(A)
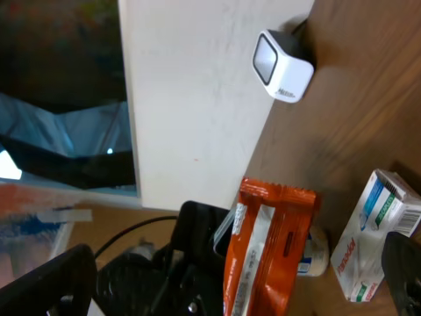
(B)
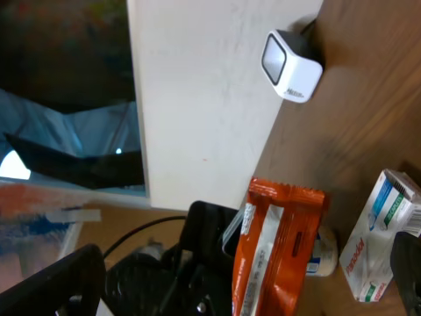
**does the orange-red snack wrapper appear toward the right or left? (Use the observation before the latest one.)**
right

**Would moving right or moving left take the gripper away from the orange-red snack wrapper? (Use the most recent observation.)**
left

